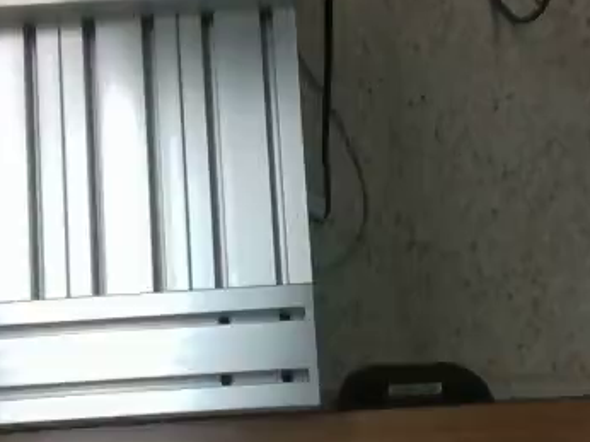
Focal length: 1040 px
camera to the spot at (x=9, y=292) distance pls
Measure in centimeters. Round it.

I'd estimate 50cm.

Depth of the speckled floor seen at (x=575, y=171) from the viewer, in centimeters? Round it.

Roughly 122cm.

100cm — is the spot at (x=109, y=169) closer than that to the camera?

yes

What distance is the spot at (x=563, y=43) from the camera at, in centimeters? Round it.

125cm.

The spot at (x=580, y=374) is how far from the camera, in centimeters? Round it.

About 118cm.

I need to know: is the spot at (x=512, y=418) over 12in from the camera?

yes

